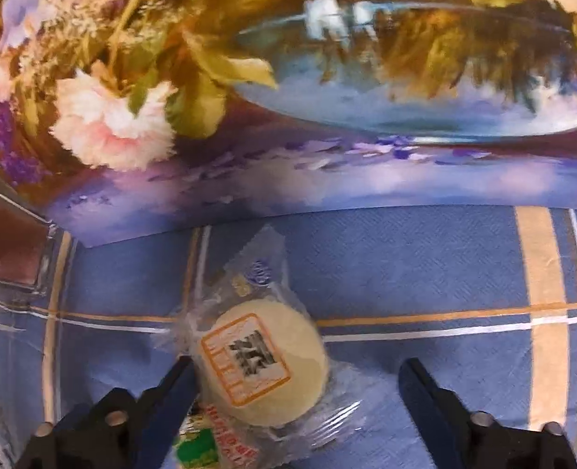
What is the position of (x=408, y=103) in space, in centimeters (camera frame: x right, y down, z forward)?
(4.6, -5.3, 9.7)

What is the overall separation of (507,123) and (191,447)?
0.710 ft

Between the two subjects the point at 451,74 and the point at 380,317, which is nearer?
the point at 451,74

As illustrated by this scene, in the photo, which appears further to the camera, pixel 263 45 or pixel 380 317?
pixel 380 317

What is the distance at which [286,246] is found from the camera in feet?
0.535

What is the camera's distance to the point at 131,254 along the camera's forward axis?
212mm

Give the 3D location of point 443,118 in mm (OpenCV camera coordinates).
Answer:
(61, -50, 98)

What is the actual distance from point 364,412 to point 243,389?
0.065 m

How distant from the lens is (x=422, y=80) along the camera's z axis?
0.087 metres

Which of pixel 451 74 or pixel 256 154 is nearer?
pixel 451 74

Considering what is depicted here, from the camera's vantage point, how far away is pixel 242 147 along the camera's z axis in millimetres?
130

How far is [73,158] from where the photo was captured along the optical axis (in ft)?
0.451

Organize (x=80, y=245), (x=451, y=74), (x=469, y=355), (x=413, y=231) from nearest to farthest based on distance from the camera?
1. (x=451, y=74)
2. (x=469, y=355)
3. (x=413, y=231)
4. (x=80, y=245)

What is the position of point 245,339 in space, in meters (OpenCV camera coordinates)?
(-0.016, 0.038, 0.098)

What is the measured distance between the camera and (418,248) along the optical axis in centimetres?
13.7

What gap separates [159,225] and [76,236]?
4.51 inches

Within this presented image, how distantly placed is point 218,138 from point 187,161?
0.025 metres

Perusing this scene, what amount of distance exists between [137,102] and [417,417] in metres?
0.172

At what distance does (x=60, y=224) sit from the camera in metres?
0.208

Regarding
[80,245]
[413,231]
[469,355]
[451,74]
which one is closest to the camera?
[451,74]

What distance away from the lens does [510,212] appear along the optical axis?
4.91 inches

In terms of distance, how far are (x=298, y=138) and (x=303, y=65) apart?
3.6 centimetres

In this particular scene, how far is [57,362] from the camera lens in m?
0.211
